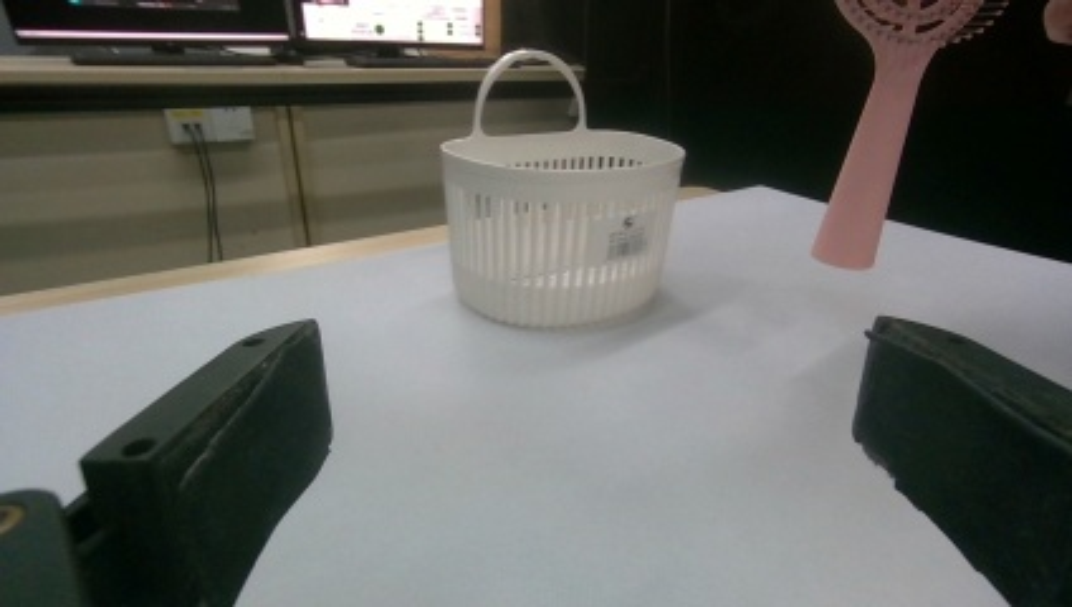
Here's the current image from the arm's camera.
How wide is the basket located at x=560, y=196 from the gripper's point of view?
I'd put it at 14.2 cm.
